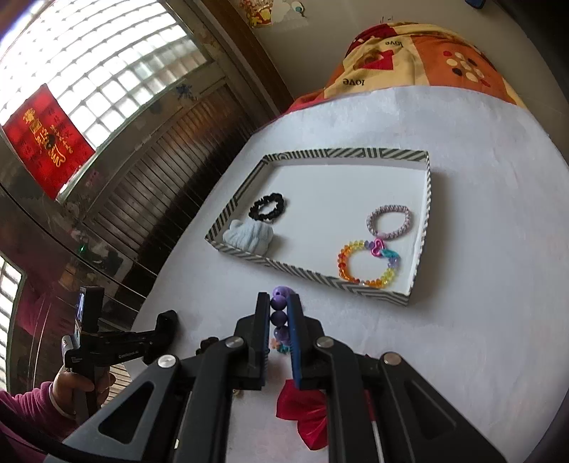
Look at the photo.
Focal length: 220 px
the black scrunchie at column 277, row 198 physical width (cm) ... 6.5
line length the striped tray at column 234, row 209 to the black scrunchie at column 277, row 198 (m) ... 0.091
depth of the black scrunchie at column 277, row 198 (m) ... 0.370
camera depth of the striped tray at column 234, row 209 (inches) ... 16.1
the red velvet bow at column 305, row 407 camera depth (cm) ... 16.4
